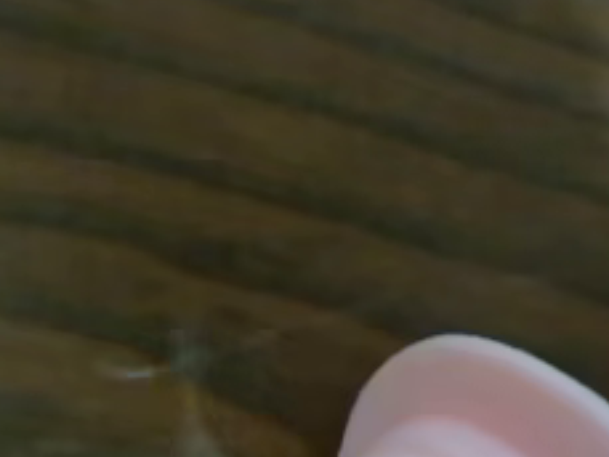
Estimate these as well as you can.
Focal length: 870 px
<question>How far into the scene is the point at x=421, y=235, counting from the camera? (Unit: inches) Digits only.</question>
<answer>4.7</answer>
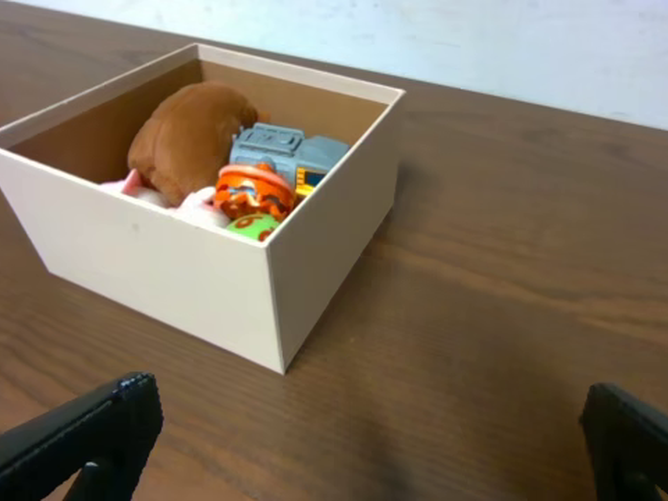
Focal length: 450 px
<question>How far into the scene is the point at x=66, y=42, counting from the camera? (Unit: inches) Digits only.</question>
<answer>25.9</answer>
